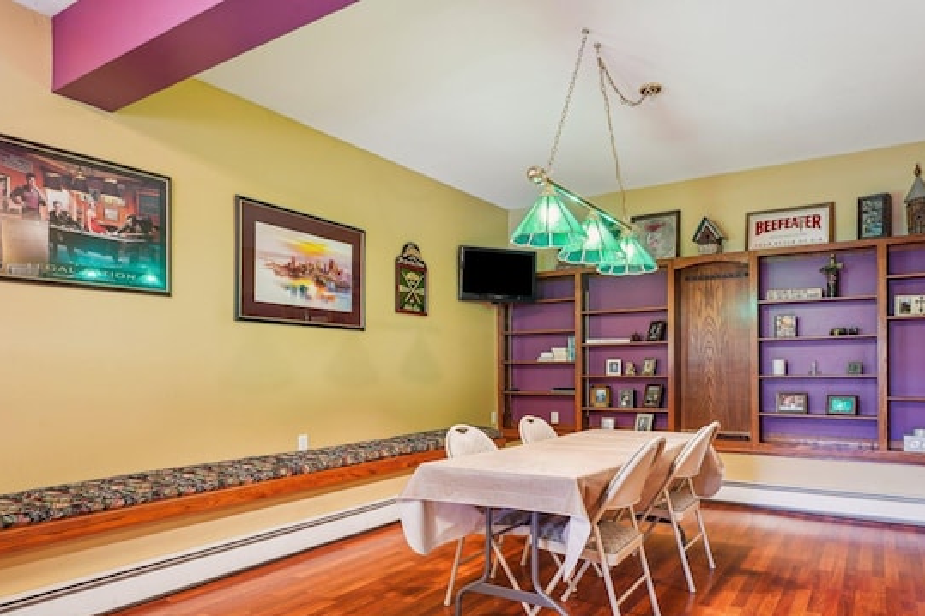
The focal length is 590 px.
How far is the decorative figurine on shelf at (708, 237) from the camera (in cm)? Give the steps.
Edge pixels: (706, 216), (706, 253)
Real span ~ 33.3 cm
Span in pixels = 253 - 216 = 37 px
Depth = focal length * real span / span in pixels = 590 * 33.3 / 37 = 531.0 cm
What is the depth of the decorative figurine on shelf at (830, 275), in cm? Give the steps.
Edge pixels: (834, 253), (827, 297)
Real span ~ 35.5 cm
Span in pixels = sqrt((834 - 827)**2 + (297 - 253)**2) = 45 px
Depth = focal length * real span / span in pixels = 590 * 35.5 / 45 = 465.4 cm
